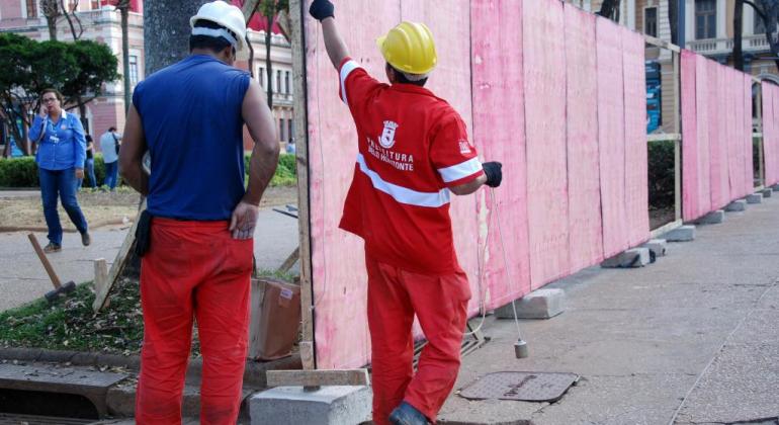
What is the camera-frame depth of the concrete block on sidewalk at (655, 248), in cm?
1091.4
